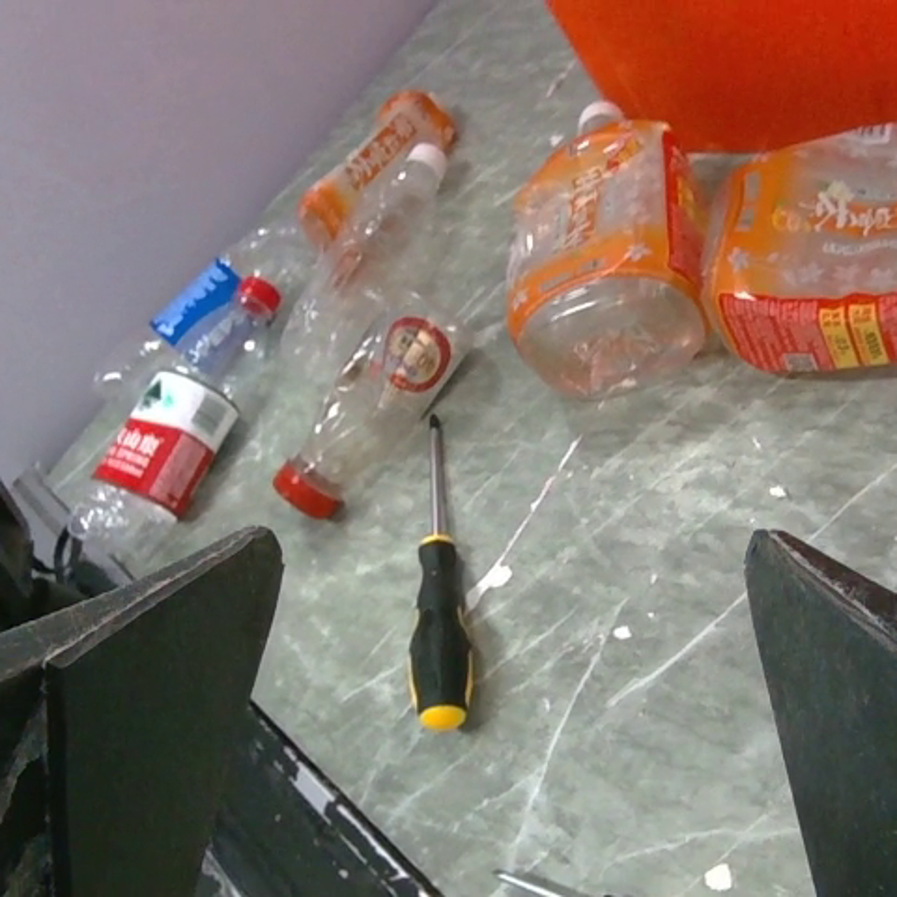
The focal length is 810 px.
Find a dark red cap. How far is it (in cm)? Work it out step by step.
Location: (305, 490)
Opposite edges: (279, 473), (336, 511)
Size in pixels = √((336 - 279)² + (511 - 473)²) = 69 px
Real size ≈ 4.1 cm
Depth = focal length × real size / size in pixels = 810 × 4.1 / 69 = 48.1 cm
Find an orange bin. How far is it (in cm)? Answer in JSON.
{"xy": [763, 73], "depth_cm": 44.0}
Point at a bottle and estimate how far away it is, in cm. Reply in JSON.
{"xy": [602, 266], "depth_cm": 38.8}
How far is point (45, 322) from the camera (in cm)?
70.4
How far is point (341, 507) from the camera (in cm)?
50.4
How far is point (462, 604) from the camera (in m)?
0.418
